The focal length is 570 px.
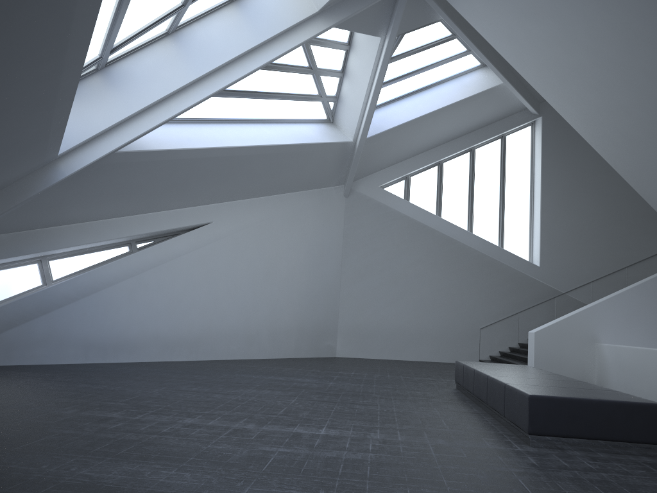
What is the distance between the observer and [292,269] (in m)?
17.7

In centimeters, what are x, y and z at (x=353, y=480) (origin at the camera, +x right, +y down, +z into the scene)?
(20, 187, 454)

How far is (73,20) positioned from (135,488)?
4.02 metres

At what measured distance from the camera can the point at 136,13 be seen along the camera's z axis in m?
9.43

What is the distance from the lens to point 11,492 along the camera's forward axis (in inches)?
148

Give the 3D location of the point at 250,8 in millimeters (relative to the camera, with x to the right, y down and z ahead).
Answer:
(-1654, -5044, 12073)

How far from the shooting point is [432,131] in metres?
20.1

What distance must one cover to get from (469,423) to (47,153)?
8.14 meters

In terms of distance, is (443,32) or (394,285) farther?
(394,285)

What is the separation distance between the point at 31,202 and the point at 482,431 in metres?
9.36

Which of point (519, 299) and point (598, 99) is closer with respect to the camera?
point (598, 99)

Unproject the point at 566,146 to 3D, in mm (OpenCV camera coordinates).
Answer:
(9272, -3906, 22133)

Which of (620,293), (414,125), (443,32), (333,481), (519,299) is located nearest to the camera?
(333,481)

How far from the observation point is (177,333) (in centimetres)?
1412

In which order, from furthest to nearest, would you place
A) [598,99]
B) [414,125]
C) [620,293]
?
[414,125], [620,293], [598,99]

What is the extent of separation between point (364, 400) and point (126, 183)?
7259 mm

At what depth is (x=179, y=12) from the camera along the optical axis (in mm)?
10579

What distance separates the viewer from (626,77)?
10516 mm

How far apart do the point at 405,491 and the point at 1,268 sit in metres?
10.4

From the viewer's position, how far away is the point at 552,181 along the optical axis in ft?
71.7

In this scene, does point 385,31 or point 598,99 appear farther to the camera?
point 385,31

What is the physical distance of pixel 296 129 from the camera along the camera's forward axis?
16900mm

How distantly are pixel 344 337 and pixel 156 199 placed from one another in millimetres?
8647
